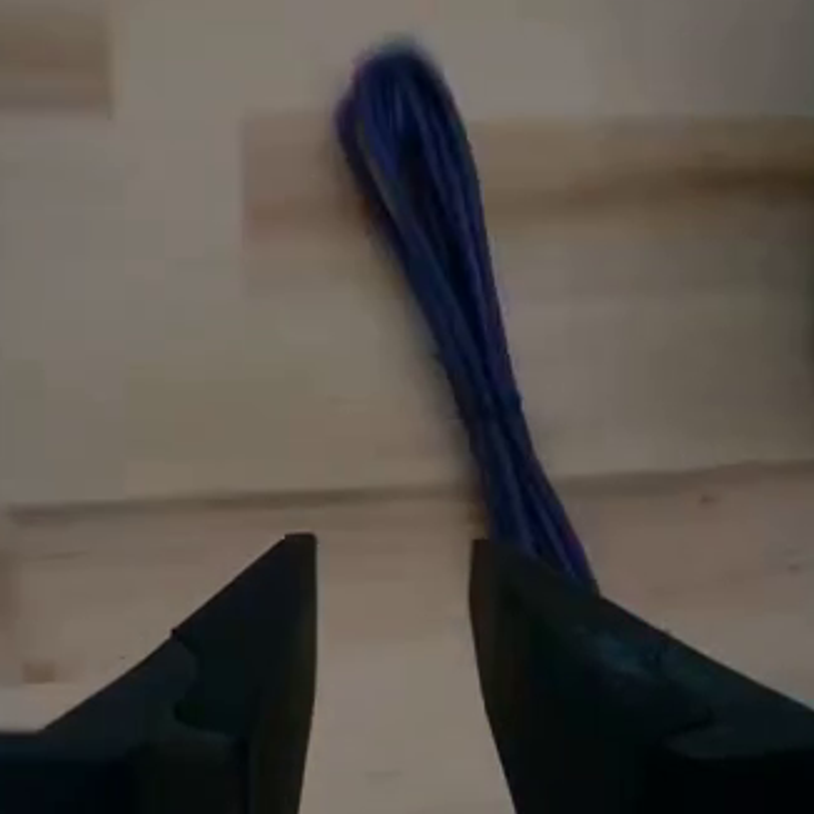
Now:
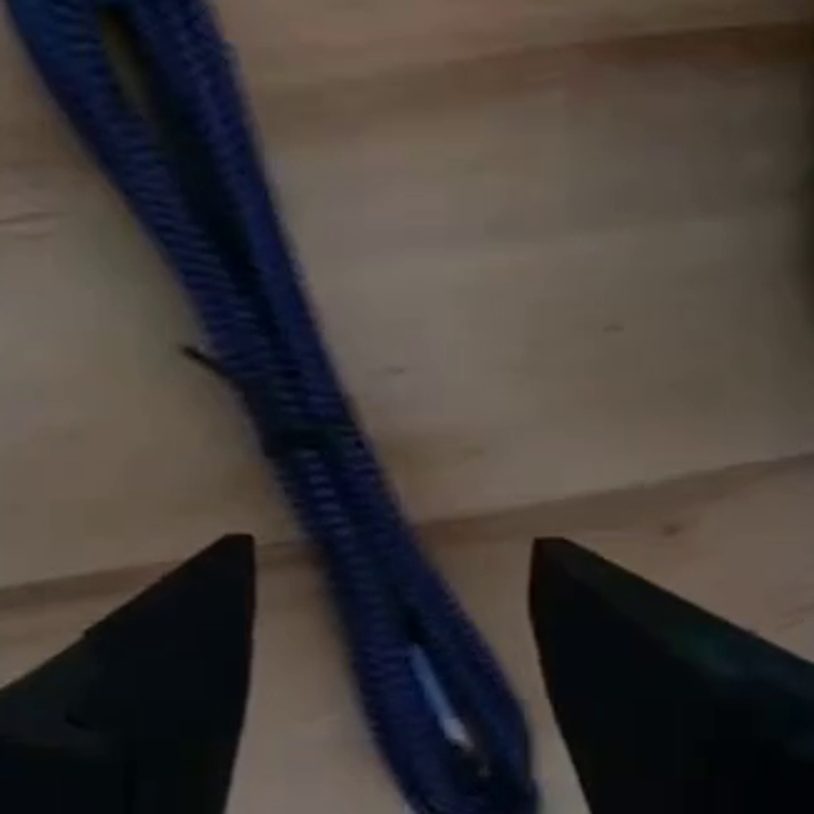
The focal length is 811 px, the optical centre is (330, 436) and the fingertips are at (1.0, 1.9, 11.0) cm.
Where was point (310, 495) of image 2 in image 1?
[494, 451]
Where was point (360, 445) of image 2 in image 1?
[524, 424]
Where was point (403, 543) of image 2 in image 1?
[543, 488]
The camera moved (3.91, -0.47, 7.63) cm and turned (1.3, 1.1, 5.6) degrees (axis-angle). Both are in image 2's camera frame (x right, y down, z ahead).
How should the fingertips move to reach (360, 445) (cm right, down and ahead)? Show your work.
Same point in image 1: (524, 424)
Lens distortion: small
Without the rotation = (524, 424) rotated by (-1.3, -1.1, -5.6) degrees = (506, 424)
Disparity in x = 506 − 360 = 146 px
Pixels from centre = 506 − 330 = 176 px
Depth = (focal length × move right − pixels from centre × move ahead) / disparity = (811 × 3.91 − 176 × 7.63) / 146 = (3171.01 − 1342.88) / 146 = 1828.13 / 146 = 12.5 cm
Right of the camera = (x − centre x) × depth / focal length = (360 − 330) × 12.5 / 811 = 0.5 cm
Down from the camera = (y − centre y) × depth / focal length = (445 − 436) × 12.5 / 811 = 0.1 cm
Offset = (right, down, depth) − fingertips = (0.5, 0.1, 12.5) − (1.0, 1.9, 11.0) = (-0.5, -1.8, 1.5) cm
Would closing now pinch that exact spot? no
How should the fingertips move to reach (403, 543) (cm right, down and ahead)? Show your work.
Same point in image 1: (543, 488)
Lens distortion: small
Without the rotation = (543, 488) rotated by (-1.3, -1.1, -5.6) degrees = (532, 486)
Disparity in x = 532 − 403 = 129 px
Pixels from centre = 532 − 330 = 202 px
Depth = (focal length × move right − pixels from centre × move ahead) / disparity = (811 × 3.91 − 202 × 7.63) / 129 = (3171.01 − 1541.26) / 129 = 1629.75 / 129 = 12.6 cm
Right of the camera = (x − centre x) × depth / focal length = (403 − 330) × 12.6 / 811 = 1.1 cm
Down from the camera = (y − centre y) × depth / focal length = (543 − 436) × 12.6 / 811 = 1.7 cm
Offset = (right, down, depth) − fingertips = (1.1, 1.7, 12.6) − (1.0, 1.9, 11.0) = (0.1, -0.2, 1.6) cm
Would closing now pinch that exact spot? no
